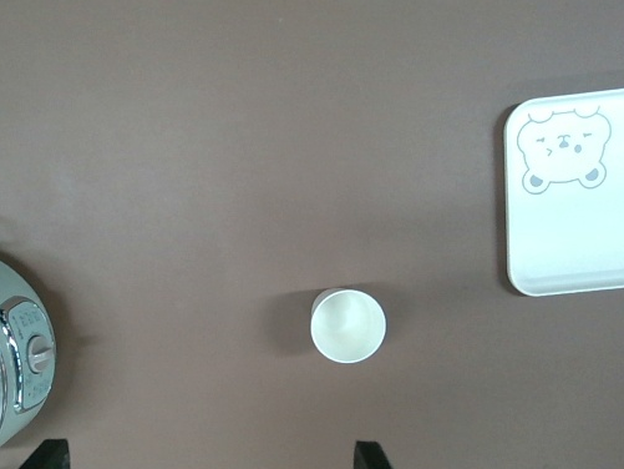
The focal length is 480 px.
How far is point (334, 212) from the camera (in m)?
0.566
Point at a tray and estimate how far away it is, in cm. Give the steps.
Pixel: (568, 145)
Edge pixels: (570, 95), (570, 292)
Apparent span = 292 - 95 = 197 px
True span ≈ 22.2 cm
Depth = focal length · true span / apparent span = 480 · 22.2 / 197 = 54.1 cm
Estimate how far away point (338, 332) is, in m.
0.509
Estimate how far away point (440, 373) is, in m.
0.589
